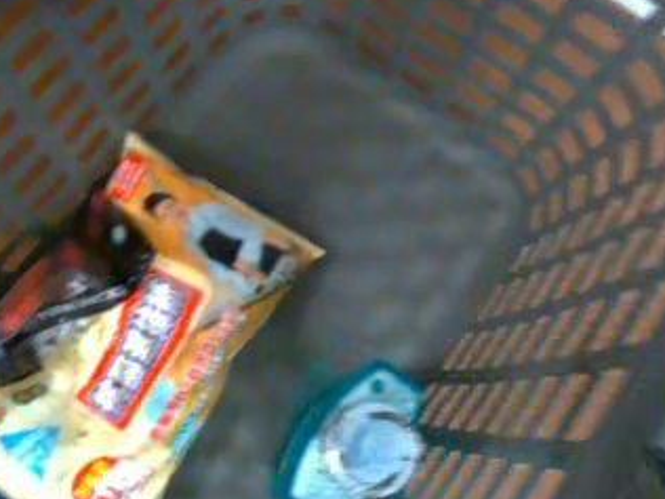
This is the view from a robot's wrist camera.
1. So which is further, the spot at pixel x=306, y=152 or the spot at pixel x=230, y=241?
spot at pixel x=306, y=152
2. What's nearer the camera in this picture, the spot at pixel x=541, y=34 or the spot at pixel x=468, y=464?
spot at pixel x=468, y=464
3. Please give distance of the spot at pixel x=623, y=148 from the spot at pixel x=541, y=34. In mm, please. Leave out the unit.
70
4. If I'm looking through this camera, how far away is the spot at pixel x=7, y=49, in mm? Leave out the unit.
284
